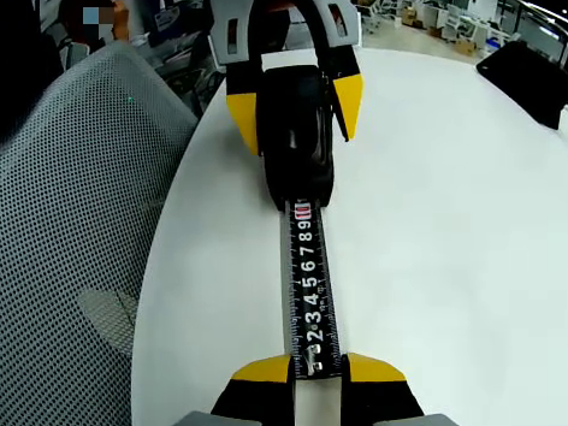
1. Please work out how wide the tape measure is. Give it in inches. Format: JSON
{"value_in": 0.9}
2. Camera distance of the tape measure in inches? Format: JSON
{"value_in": 4.6}
